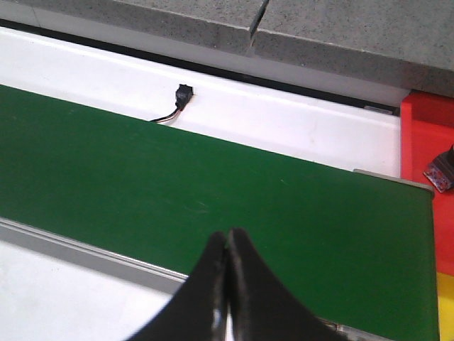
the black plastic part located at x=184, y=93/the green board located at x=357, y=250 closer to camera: the green board
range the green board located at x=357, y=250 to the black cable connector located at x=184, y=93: 31.4 cm
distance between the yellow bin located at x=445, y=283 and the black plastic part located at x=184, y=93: 38.0 cm
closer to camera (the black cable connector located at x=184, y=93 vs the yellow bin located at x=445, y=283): the yellow bin
